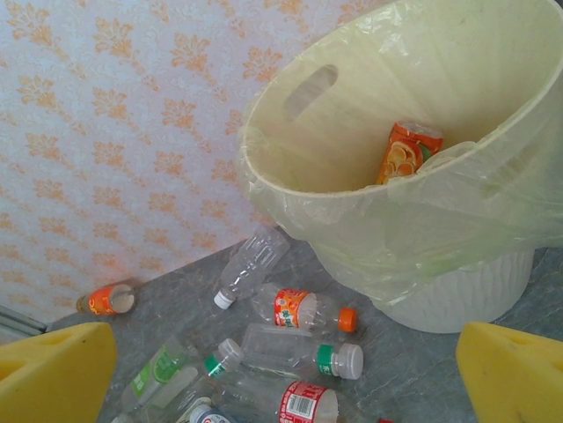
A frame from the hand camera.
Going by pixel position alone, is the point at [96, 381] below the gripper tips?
Yes.
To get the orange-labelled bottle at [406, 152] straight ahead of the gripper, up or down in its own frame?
In the tool frame, pointing straight at the orange-labelled bottle at [406, 152] requires the gripper to move down.
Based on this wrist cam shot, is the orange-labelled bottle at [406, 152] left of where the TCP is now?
No
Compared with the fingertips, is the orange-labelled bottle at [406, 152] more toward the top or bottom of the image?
The orange-labelled bottle at [406, 152] is nearer the top of the image than the fingertips.
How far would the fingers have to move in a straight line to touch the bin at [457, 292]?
The fingertips are 271 millimeters from the bin at [457, 292].
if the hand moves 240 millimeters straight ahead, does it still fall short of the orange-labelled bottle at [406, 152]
Yes
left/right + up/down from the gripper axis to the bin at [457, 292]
To line the gripper up with the bin at [457, 292] in its own frame, it should move 157 millimeters to the right and 131 millimeters down.
